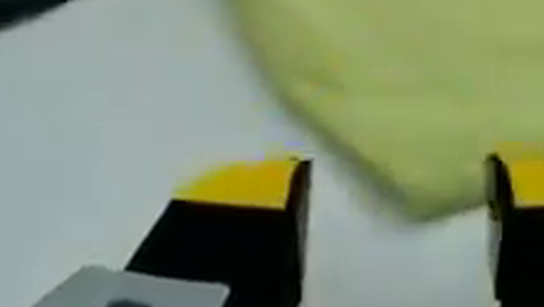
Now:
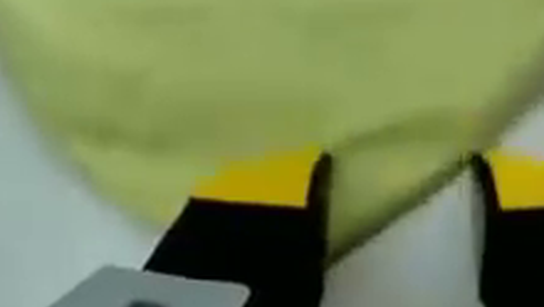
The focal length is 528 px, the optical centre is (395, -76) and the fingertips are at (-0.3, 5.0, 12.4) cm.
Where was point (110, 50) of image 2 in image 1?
[333, 31]
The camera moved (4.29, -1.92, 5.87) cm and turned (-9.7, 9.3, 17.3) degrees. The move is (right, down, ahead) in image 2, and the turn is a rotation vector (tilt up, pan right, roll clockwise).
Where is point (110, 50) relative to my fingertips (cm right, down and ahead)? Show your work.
Same point in image 1: (333, 31)
Lens distortion: too large to triangulate
Depth ≈ 13.9 cm
Right of the camera ≈ -8.6 cm
Down from the camera ≈ 3.8 cm
From the fingertips = (right, down, depth) - fingertips = (-8.6, 3.8, 13.9) - (-0.3, 5.0, 12.4) = (-8.3, -1.2, 1.5) cm
Between the fingers? no
